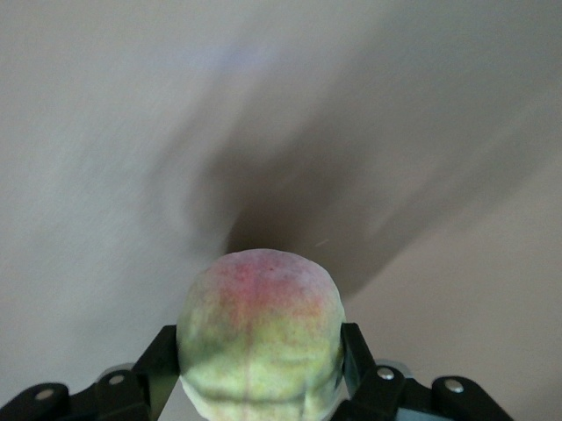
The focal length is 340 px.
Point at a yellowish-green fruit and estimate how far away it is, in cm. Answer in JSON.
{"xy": [260, 353], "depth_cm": 12.0}
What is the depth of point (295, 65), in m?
0.143
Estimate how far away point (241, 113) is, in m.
0.151
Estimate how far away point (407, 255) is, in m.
0.192
